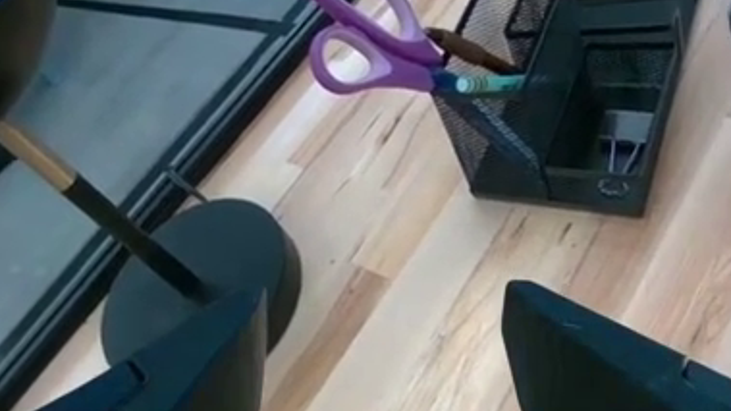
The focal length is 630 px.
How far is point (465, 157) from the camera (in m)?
0.380
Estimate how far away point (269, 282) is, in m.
0.408
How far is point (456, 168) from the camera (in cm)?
43.0
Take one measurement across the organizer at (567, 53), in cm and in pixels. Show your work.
True size ≈ 13.3 cm
Endpoints: (458, 25), (677, 81)
Size in the image = √((677 - 458)² + (81 - 25)²) = 226 px
